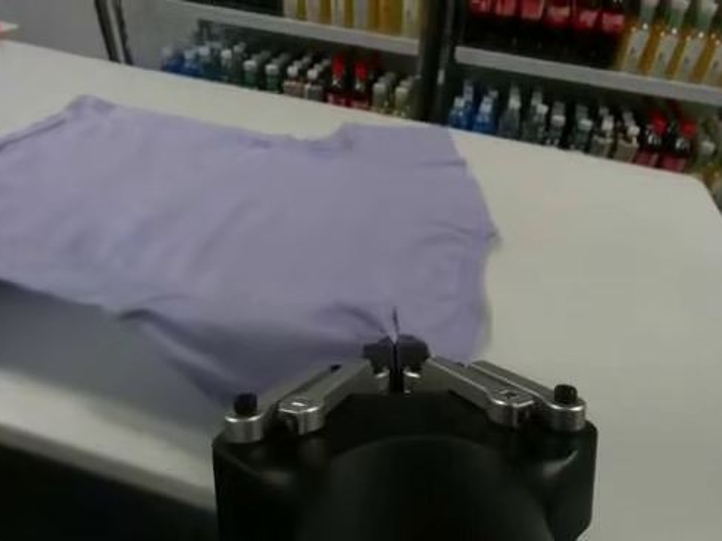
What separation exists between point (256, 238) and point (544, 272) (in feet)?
0.909

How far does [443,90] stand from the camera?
4.566ft

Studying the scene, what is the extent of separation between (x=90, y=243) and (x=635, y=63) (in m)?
1.401

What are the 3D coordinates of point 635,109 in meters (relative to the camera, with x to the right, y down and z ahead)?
(0.887, -0.520, 1.490)

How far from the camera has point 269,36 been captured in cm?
174.6

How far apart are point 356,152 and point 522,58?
3.078 ft

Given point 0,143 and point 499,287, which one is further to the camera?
point 0,143

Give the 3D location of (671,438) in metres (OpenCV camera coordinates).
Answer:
(0.218, 0.119, 0.319)

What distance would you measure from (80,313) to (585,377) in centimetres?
39.3

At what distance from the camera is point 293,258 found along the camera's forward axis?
1.472 feet

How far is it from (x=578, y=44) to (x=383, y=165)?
3.392ft

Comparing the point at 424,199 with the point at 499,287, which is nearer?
the point at 499,287

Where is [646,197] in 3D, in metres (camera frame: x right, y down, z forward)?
(0.360, -0.092, 0.582)

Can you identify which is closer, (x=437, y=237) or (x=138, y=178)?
(x=437, y=237)

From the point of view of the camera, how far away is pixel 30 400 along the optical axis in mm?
332

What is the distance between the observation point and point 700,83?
4.101 feet

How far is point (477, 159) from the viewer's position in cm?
63.2

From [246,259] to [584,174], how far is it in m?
0.449

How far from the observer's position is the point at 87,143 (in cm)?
59.8

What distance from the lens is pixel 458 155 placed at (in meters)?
0.631

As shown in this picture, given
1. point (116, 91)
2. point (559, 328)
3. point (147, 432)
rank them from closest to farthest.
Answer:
point (147, 432), point (559, 328), point (116, 91)

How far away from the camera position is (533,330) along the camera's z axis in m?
0.396

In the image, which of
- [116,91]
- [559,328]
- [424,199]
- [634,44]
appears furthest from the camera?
[634,44]
